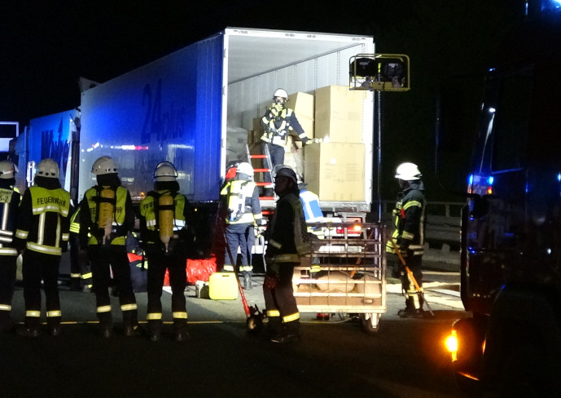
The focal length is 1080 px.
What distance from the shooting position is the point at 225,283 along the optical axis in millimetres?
15165

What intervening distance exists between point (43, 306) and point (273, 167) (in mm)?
3904

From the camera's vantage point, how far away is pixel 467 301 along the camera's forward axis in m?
6.69

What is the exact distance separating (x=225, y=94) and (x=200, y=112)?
0.99 metres

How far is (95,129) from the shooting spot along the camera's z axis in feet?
80.8

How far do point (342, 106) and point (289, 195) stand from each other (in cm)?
472

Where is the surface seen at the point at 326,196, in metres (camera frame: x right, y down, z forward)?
(0.66, -0.04, 15.58)

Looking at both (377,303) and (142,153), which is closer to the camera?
(377,303)

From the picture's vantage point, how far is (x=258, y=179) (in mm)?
16110

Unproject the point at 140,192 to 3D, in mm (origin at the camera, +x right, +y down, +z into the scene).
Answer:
(-2644, -113, 20252)

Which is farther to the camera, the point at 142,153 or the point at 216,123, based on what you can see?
the point at 142,153

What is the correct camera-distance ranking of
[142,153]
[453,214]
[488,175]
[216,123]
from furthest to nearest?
[453,214] > [142,153] > [216,123] > [488,175]

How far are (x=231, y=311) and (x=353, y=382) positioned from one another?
5005mm

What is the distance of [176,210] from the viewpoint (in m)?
11.2

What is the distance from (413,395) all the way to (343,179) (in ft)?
24.2

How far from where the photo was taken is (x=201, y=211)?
1668 cm

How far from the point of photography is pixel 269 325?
11.3m

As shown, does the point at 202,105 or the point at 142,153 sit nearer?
the point at 202,105

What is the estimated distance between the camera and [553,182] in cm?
556

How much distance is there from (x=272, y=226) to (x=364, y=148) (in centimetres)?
478

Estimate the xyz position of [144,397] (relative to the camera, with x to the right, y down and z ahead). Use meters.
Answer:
(-1.03, 1.50, 8.18)

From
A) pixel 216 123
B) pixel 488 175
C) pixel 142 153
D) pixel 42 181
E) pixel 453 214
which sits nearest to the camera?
pixel 488 175

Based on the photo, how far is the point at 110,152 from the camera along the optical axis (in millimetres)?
22999
